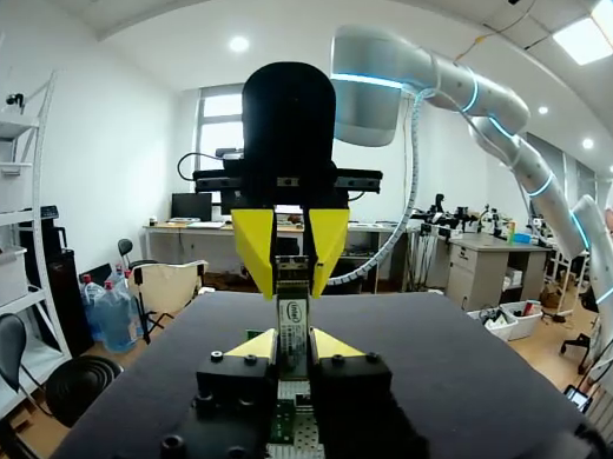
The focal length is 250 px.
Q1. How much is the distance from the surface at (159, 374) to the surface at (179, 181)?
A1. 3.35 m

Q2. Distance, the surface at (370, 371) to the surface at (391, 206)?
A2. 3.13 m

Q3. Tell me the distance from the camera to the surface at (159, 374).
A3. 0.28 m

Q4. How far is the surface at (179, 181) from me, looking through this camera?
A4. 3.11 m

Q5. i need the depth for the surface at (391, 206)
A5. 3.00 m

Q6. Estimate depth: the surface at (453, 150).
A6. 2.74 m

